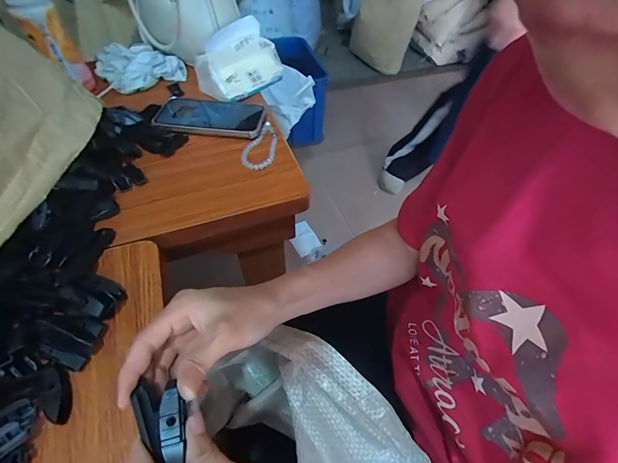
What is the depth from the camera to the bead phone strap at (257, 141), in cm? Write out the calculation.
Opposite edges: (274, 129), (244, 165)
Actual size parallel to the image plane ≈ 7.2 cm
Size in the image = sqrt((274 - 244)^2 + (165 - 129)^2) = 47 px
Focal length ≈ 320 px
Depth = focal length * actual size / size in the image = 320 * 7.2 / 47 = 49.0 cm
